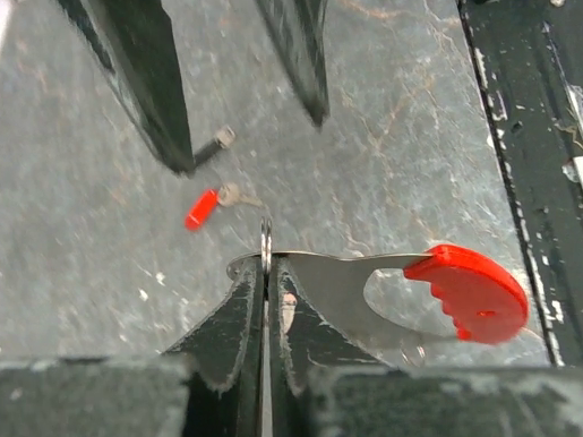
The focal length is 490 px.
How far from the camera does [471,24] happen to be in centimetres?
47.0

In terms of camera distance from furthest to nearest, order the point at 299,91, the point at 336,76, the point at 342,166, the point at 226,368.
the point at 336,76 → the point at 342,166 → the point at 299,91 → the point at 226,368

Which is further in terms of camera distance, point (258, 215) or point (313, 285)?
point (258, 215)

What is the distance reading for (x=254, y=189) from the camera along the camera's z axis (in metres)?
0.492

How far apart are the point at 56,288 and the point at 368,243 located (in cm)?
35.6

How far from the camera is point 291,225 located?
0.460 metres

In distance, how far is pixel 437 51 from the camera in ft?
1.550

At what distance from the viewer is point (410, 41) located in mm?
489

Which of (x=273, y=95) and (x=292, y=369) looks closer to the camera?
(x=292, y=369)

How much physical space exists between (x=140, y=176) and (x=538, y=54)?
1.381ft

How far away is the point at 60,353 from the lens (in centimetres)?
50.4

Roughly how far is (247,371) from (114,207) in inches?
20.54

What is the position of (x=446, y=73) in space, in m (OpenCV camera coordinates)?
(0.145, -0.136, 0.460)

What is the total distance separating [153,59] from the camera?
138mm

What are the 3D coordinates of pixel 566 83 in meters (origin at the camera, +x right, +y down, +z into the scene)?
(0.228, -0.113, 0.410)

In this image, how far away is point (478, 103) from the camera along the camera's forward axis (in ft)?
1.433

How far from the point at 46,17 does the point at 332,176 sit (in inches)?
24.29

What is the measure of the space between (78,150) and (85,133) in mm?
25

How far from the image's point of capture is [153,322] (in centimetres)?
47.7

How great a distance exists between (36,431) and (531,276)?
39.3 cm

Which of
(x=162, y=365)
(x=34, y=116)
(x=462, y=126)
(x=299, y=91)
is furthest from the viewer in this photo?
(x=34, y=116)

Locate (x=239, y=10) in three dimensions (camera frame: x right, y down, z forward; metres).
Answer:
(-0.066, -0.260, 0.605)

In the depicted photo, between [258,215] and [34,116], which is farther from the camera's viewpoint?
[34,116]
